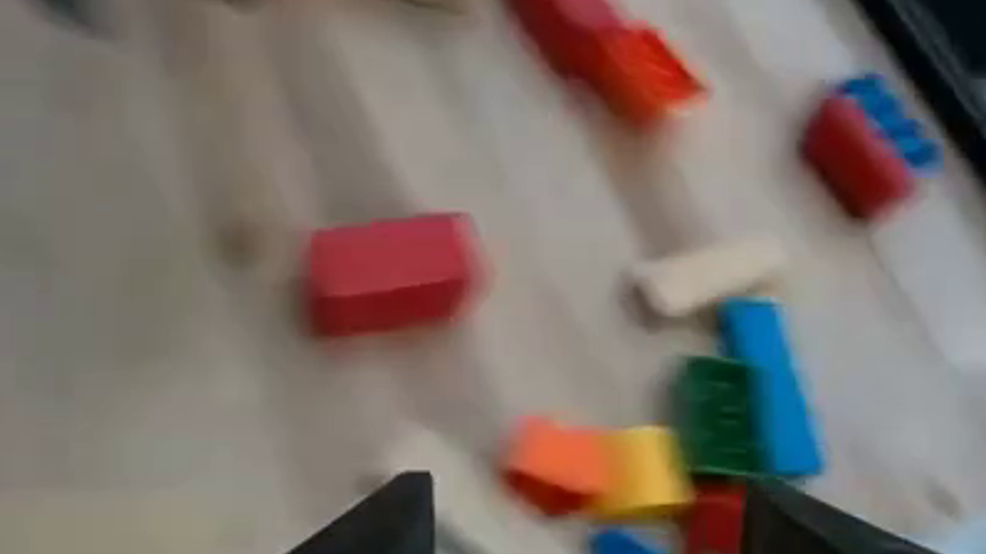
The horizontal direction the small yellow square plastic block at (648,493) must move in the image to reach the red block at (391,268) is left.
The orange block at (554,461), when compared with the red block at (391,268) in the photo, sits on the right.
In image terms, the vertical direction the orange block at (554,461) must move to reach the red block at (391,268) is up.
Sliding the red block at (391,268) over to the small yellow square plastic block at (648,493) would move it in the image in this vertical direction: down.
